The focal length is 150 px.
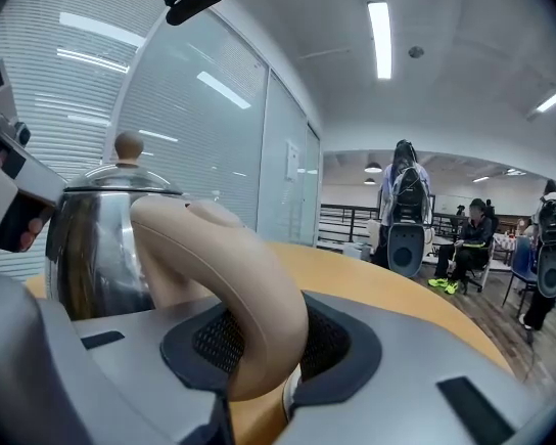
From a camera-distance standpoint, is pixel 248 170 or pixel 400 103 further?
pixel 400 103

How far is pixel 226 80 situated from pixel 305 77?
194.3 centimetres

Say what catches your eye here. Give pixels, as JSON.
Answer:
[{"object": "handle", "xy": [241, 286]}]

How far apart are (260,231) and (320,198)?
2267 mm

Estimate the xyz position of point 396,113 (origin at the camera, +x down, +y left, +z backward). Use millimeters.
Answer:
(-2172, -2431, -2274)

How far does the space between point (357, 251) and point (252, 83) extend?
2.70m

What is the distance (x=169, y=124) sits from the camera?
23.81 inches

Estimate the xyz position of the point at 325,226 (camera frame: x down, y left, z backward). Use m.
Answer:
(0.140, -1.532, -4.887)

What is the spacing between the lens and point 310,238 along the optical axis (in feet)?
9.98

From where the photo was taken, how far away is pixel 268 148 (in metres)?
1.38

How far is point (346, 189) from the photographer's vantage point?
582.8 cm

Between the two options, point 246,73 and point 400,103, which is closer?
point 246,73

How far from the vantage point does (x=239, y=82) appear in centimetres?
92.6

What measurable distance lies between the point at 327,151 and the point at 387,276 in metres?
3.23

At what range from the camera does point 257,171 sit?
129.8 centimetres

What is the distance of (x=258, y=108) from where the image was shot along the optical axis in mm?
1170

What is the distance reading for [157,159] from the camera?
1.983 ft
